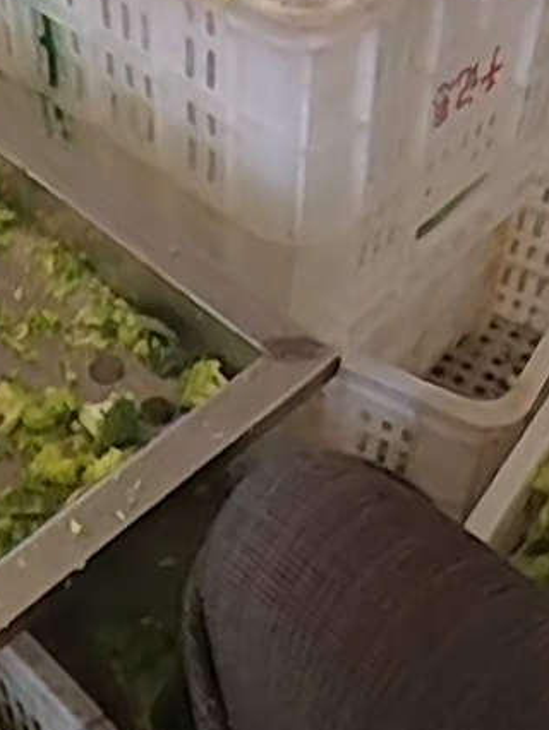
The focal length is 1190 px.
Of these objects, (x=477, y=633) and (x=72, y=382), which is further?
(x=72, y=382)

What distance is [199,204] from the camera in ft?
2.514

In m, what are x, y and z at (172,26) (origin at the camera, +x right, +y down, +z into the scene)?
(-0.060, -0.197, 0.688)

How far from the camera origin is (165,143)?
760 millimetres

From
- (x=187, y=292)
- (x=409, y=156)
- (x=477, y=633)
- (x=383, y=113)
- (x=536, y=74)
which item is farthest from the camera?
(x=536, y=74)

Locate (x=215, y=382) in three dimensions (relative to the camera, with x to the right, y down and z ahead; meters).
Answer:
(-0.031, 0.009, 0.625)

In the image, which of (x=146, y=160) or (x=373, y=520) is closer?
(x=373, y=520)

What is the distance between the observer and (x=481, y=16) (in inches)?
29.26

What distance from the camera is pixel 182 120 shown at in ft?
2.408

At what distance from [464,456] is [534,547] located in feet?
0.375

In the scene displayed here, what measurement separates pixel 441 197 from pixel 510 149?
0.072 meters

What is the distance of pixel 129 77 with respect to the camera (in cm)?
74.7

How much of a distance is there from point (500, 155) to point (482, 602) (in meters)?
0.464

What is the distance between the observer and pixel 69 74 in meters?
0.797

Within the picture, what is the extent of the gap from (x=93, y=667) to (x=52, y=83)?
423mm

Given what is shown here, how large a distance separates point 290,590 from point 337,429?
1.444ft

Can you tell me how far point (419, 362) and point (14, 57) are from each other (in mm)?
449

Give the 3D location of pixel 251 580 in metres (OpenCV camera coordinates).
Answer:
(-0.010, 0.087, 0.488)

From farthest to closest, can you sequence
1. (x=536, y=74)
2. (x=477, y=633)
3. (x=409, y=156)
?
(x=536, y=74) > (x=409, y=156) > (x=477, y=633)

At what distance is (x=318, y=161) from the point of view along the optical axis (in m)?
0.679

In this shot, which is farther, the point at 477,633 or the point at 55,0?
the point at 55,0

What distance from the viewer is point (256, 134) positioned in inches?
27.02

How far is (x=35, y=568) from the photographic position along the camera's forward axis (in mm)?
515
